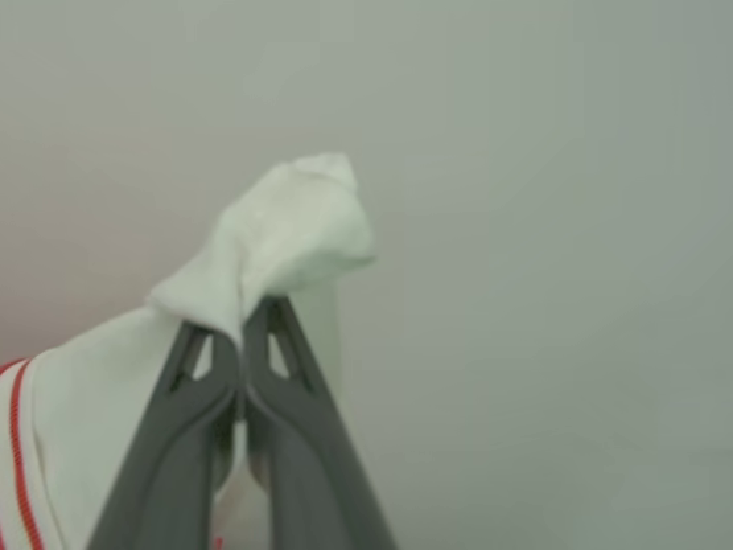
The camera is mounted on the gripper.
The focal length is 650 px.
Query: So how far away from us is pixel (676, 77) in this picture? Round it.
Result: 27 centimetres.
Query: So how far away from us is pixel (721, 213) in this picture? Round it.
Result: 30 centimetres.
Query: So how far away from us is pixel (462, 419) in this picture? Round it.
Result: 37 centimetres.
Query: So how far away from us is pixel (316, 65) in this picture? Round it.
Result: 27 centimetres.
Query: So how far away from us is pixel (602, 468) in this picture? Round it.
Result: 38 centimetres.
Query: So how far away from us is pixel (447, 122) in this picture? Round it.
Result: 28 centimetres.
